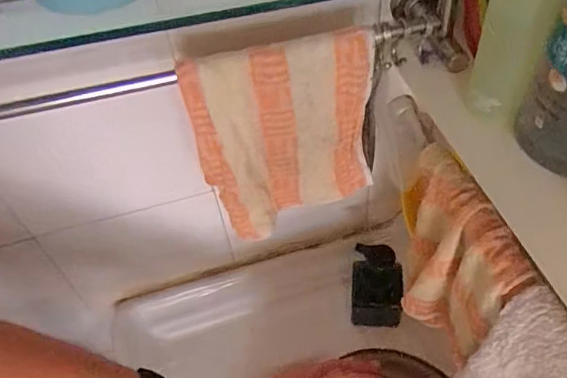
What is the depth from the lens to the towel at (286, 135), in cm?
45.4
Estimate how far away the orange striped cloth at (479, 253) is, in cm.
47.1
